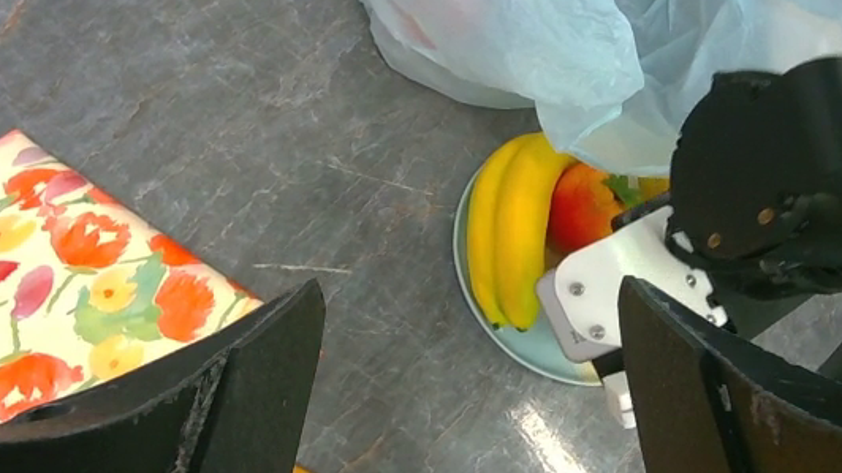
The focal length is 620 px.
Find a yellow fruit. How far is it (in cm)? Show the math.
Location: (489, 177)
Opposite edges: (481, 310), (502, 146)
Span in the image = sqrt((502 - 481)^2 + (310 - 146)^2) = 165 px
Real span ≈ 12.7 cm
Distance from the camera = focal length * real span / span in the image = 620 * 12.7 / 165 = 47.7 cm
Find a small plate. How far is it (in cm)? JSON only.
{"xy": [535, 347], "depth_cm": 45.5}
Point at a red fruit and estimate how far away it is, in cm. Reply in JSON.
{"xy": [591, 196], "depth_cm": 42.9}
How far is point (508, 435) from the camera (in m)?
0.440
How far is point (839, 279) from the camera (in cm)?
24.5
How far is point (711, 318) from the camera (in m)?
0.276
